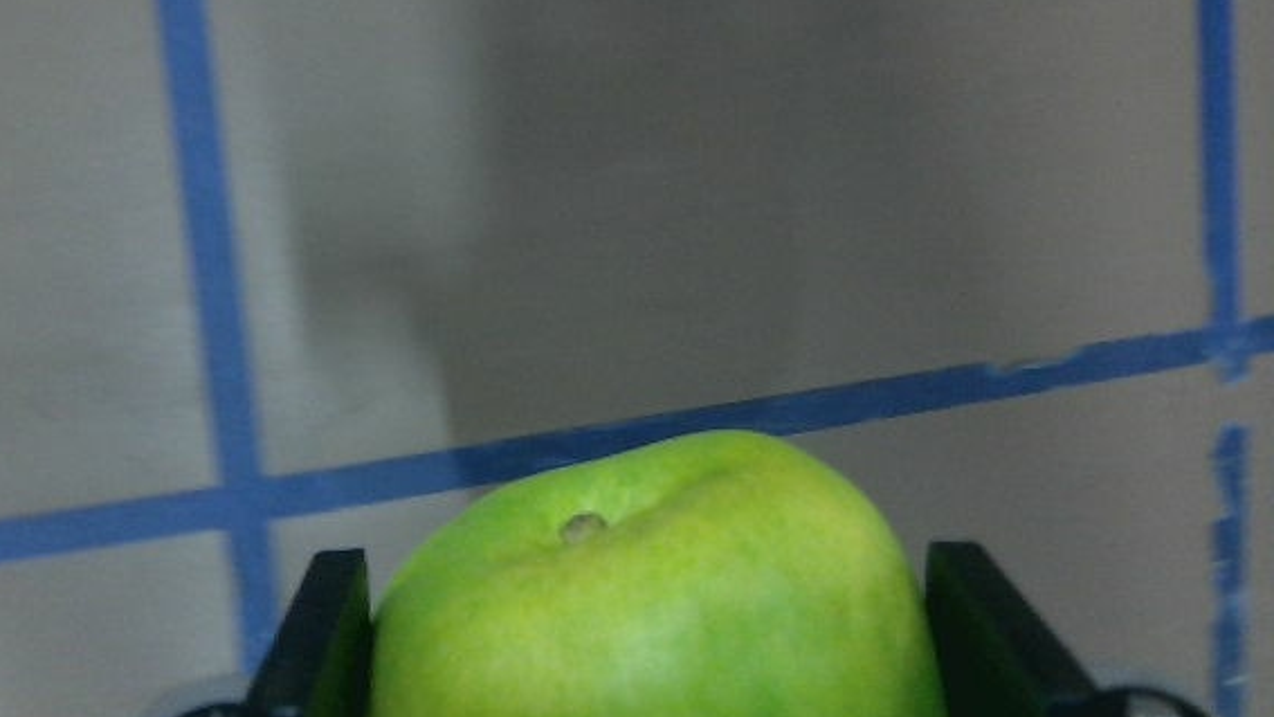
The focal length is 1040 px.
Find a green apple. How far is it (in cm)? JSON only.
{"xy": [706, 585], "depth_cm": 12.4}
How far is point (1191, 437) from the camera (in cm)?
26.4
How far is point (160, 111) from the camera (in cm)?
22.1
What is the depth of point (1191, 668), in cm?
27.1
